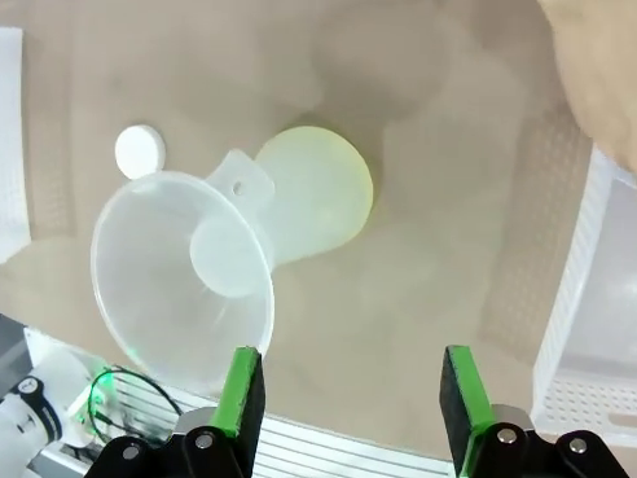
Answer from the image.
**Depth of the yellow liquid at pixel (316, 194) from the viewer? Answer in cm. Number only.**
37.8

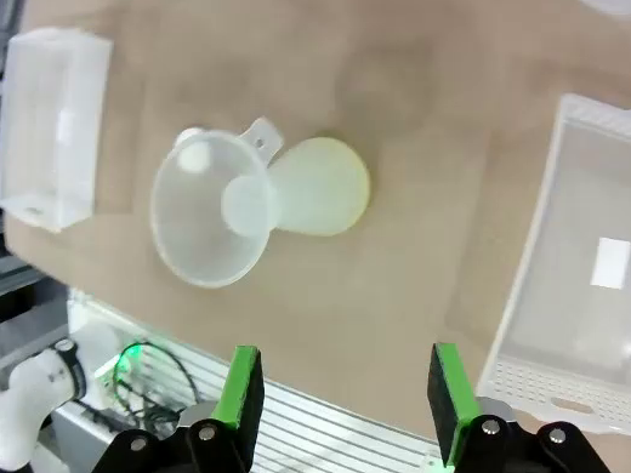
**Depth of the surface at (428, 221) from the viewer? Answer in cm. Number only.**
44.2

